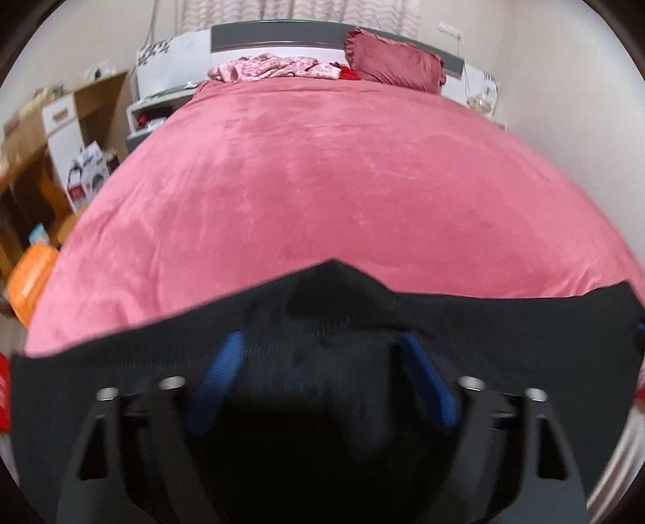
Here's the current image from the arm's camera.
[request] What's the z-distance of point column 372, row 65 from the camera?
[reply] 117.2cm.
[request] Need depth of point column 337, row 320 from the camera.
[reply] 13.3cm.
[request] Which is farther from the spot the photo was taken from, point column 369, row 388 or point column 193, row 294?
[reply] Point column 193, row 294.
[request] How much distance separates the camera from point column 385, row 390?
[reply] 10.8cm.
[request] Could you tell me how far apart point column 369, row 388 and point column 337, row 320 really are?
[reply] 4.1cm.
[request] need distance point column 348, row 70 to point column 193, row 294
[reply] 154.2cm.
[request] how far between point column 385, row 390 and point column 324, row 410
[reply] 3.1cm.
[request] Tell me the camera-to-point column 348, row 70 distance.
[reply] 111.5cm.
